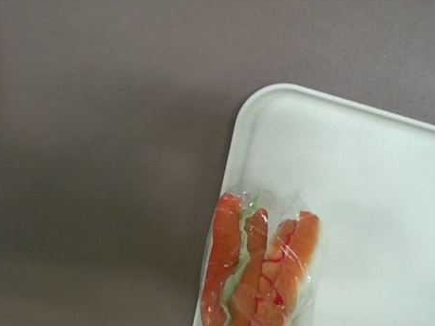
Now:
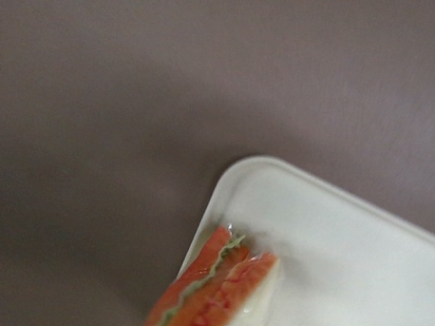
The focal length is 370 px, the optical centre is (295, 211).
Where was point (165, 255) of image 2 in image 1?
[199, 205]
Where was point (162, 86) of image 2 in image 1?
[162, 33]
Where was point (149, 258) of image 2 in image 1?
[184, 211]
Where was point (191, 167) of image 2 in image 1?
[207, 112]
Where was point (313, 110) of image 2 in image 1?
[319, 25]
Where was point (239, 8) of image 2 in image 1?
out of view
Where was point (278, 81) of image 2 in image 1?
[277, 1]
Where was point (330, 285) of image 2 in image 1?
[367, 206]
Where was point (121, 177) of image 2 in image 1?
[141, 135]
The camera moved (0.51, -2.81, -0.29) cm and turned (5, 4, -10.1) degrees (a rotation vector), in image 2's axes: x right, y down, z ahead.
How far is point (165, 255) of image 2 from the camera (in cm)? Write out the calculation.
Same point in image 1: (199, 205)
Lens distortion: small
Corrected for the turn = (199, 205) rotated by (-5, -4, 10.1) degrees = (171, 218)
Parallax in y = 218 - 255 = -37 px
Pixels from centre = 218 - 211 = 7 px
Depth = (focal length * move down - pixels from centre * move ahead) / parallax = (370 * (-2.81) - 7 * (-0.29)) / (-37) = (-1039.7 - (-2.03)) / (-37) = -1037.67 / (-37) = 28.0 cm
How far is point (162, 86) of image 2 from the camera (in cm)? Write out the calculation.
Same point in image 1: (162, 33)
Lens distortion: small
Corrected for the turn = (162, 33) rotated by (-5, -4, 10.1) degrees = (169, 45)
Parallax in y = 45 - 86 = -41 px
Pixels from centre = 45 - 211 = -166 px
Depth = (focal length * move down - pixels from centre * move ahead) / parallax = (370 * (-2.81) - (-166) * (-0.29)) / (-41) = (-1039.7 - 48.14) / (-41) = -1087.84 / (-41) = 26.5 cm
